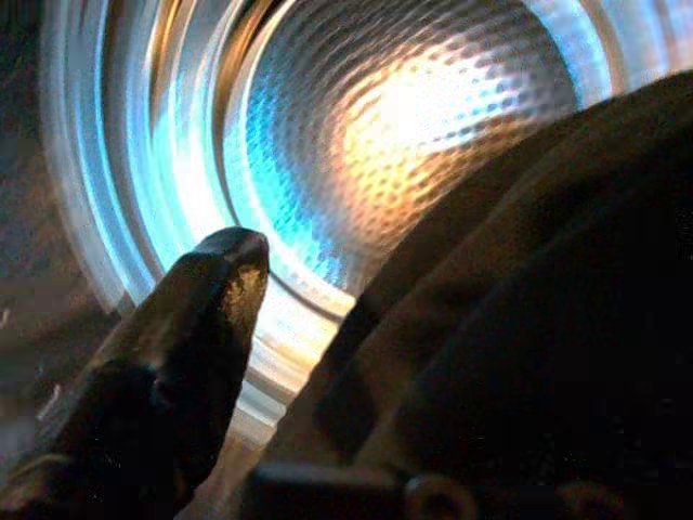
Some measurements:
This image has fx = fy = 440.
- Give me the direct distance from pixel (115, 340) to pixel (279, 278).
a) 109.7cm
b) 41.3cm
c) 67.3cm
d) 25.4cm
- b
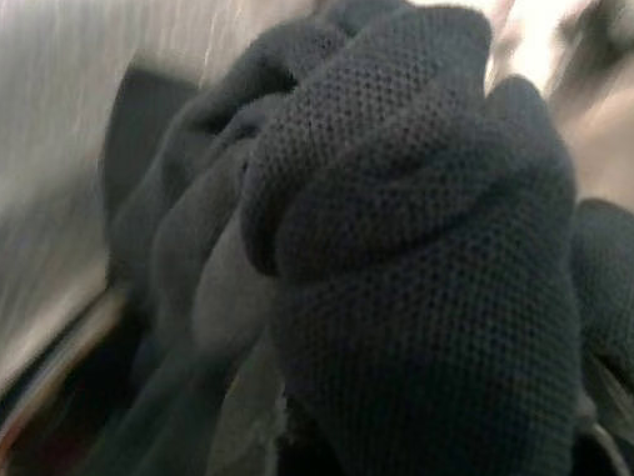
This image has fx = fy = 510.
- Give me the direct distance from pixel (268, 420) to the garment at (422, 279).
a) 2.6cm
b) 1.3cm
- a
